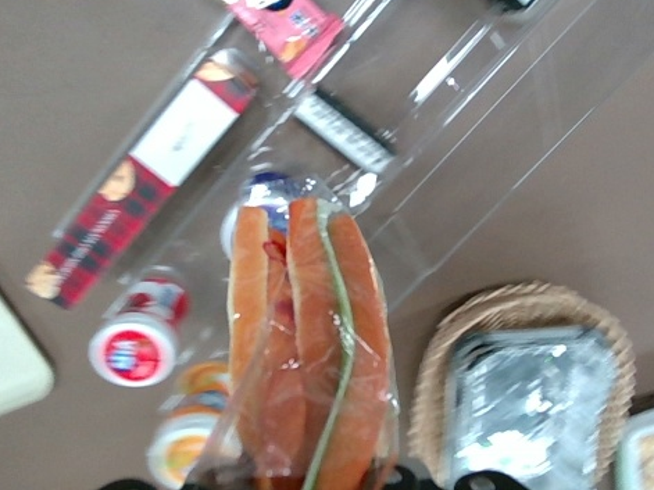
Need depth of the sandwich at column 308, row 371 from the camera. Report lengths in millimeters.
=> About 133 mm
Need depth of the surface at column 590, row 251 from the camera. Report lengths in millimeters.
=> About 565 mm
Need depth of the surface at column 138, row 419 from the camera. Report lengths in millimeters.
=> About 619 mm
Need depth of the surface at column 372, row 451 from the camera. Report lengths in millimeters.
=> About 117 mm
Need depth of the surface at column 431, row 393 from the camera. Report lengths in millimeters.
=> About 578 mm
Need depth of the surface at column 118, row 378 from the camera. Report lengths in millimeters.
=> About 401 mm
